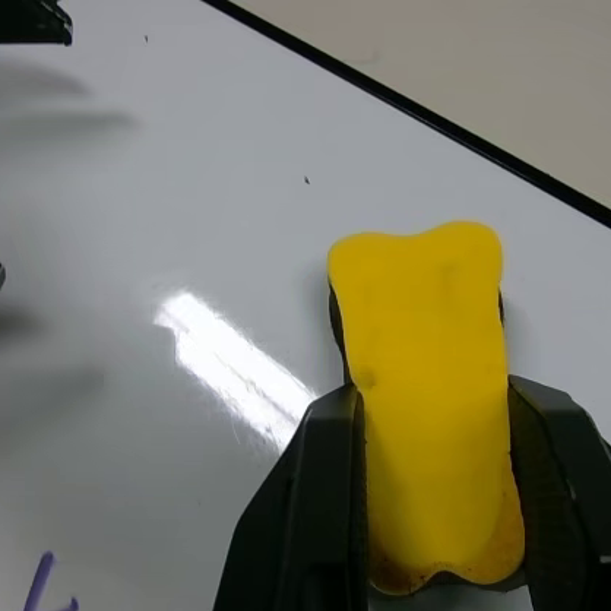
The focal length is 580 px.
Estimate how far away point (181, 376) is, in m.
0.125
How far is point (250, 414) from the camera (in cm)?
12.1
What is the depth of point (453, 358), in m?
0.100
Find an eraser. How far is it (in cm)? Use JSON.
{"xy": [427, 393], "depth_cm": 9.7}
